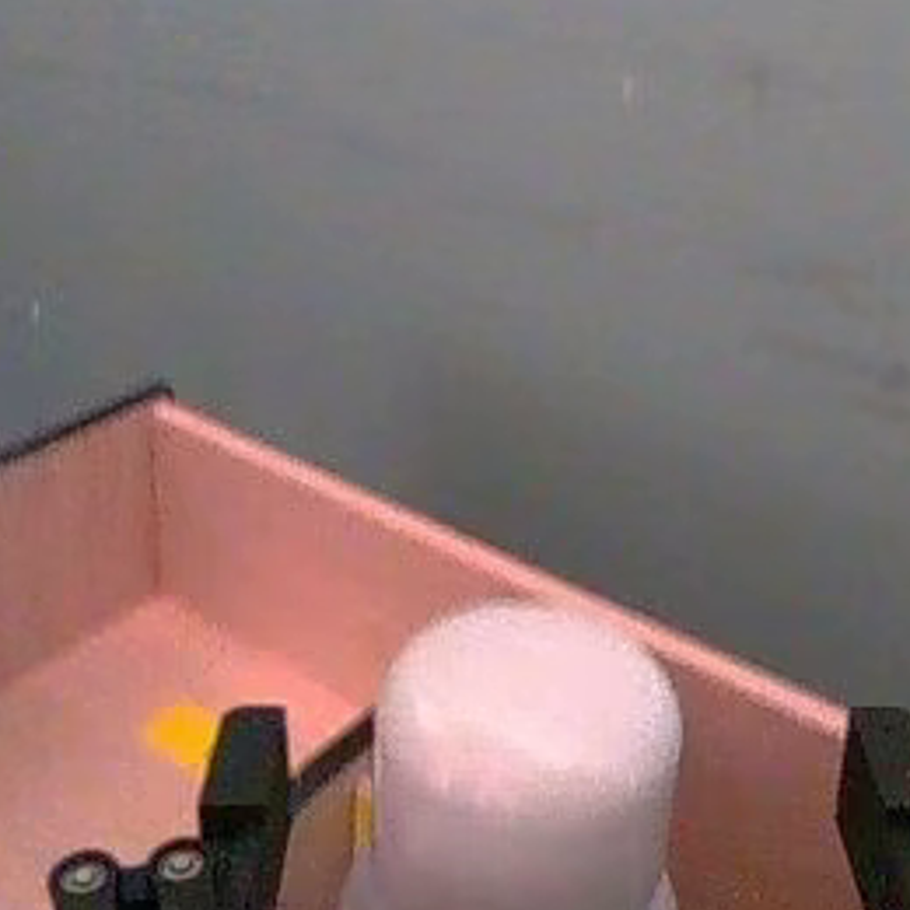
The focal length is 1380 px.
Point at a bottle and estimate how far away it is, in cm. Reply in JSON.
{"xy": [505, 901], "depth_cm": 15.0}
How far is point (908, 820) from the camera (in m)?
0.146
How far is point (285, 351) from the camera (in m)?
0.423
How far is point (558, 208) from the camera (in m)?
0.342
